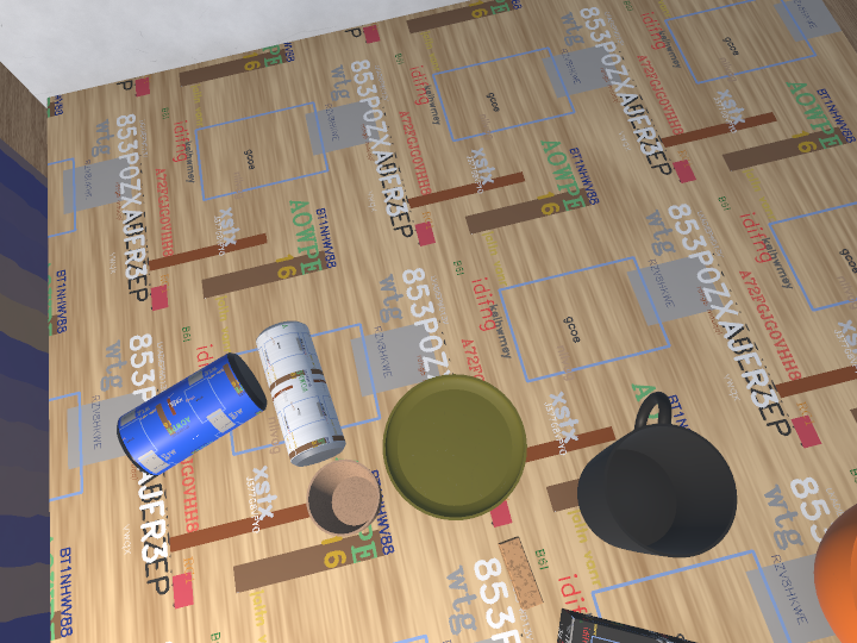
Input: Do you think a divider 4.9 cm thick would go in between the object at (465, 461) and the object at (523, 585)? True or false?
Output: false
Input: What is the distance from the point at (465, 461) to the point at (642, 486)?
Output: about 16.4 cm
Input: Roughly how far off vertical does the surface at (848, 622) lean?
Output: about 4°
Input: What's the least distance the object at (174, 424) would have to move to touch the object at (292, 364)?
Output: about 0.8 cm
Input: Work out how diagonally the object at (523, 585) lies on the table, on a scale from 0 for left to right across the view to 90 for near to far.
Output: about 71°
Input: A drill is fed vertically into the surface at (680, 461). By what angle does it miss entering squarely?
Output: about 89°
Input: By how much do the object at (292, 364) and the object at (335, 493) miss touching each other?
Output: about 1.5 cm
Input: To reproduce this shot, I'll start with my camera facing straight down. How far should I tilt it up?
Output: about 20°
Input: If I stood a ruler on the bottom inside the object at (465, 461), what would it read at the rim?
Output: about 0.9 cm
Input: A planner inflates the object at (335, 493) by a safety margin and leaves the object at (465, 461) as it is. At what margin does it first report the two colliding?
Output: about 1.2 cm
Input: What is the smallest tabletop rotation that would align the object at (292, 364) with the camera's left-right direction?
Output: about 69°
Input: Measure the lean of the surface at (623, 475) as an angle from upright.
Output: about 90°
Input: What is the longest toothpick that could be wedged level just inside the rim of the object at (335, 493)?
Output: about 5.9 cm
